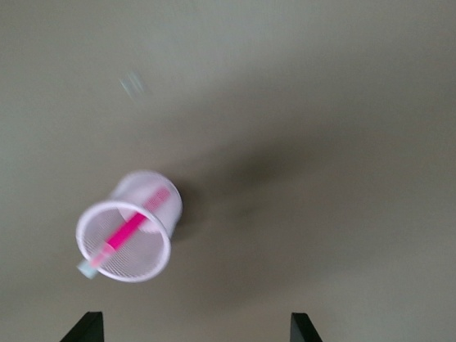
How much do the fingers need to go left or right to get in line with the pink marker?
left: 9 cm
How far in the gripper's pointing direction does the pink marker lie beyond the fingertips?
18 cm
